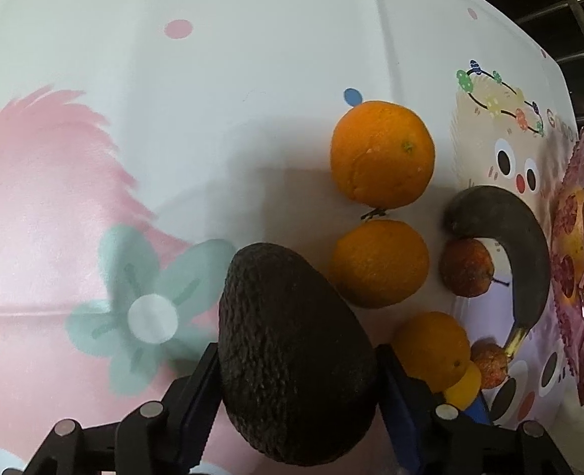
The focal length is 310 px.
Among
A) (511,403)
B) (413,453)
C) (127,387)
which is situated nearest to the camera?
(413,453)

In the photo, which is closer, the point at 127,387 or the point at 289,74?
the point at 127,387

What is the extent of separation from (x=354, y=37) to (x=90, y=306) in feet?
0.592

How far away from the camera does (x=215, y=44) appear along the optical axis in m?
0.118

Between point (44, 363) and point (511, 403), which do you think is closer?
point (44, 363)

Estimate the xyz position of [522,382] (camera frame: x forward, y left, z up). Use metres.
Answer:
(0.202, -0.212, -0.125)

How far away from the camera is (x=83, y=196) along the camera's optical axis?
10.3 cm

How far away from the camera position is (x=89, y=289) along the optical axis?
104 millimetres

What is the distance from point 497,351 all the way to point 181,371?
0.604 feet

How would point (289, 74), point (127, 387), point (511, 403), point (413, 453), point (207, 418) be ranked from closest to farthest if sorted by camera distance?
1. point (413, 453)
2. point (207, 418)
3. point (127, 387)
4. point (289, 74)
5. point (511, 403)

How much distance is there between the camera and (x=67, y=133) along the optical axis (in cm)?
9.9

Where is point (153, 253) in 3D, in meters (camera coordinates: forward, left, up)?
(0.112, 0.054, -0.005)

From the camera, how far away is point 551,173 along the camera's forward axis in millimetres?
210

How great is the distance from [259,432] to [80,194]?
0.357ft

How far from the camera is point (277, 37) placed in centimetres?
12.7

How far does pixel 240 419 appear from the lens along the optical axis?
80 millimetres

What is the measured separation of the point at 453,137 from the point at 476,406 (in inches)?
6.39

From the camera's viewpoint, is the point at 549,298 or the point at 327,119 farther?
the point at 549,298

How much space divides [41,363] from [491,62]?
1.128ft

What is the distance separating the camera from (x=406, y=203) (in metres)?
0.120

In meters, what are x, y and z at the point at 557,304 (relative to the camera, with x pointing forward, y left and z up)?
(0.172, -0.207, -0.045)

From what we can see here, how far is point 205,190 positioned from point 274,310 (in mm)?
61

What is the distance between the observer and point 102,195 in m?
0.105
